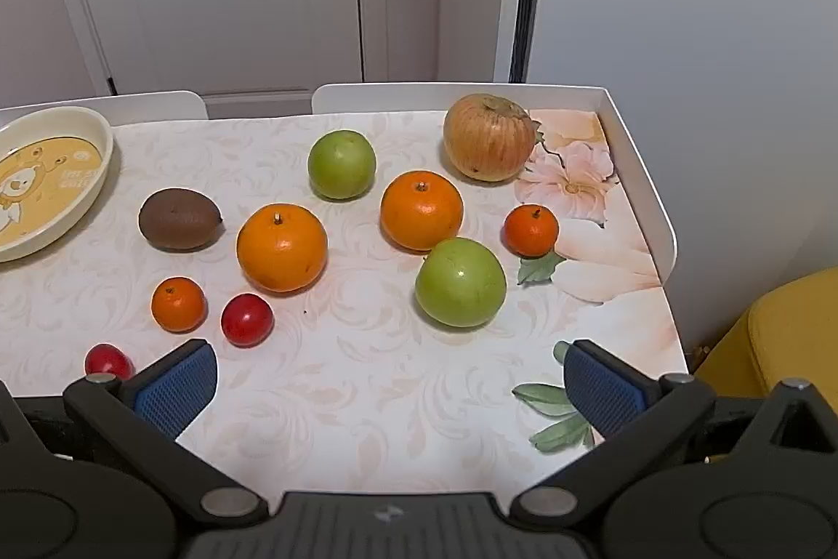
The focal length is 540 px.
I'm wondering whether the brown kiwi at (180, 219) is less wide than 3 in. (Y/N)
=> Y
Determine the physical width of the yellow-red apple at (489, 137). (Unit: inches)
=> 2.8
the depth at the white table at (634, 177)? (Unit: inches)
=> 15.8
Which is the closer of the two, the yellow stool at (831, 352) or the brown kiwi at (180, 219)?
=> brown kiwi
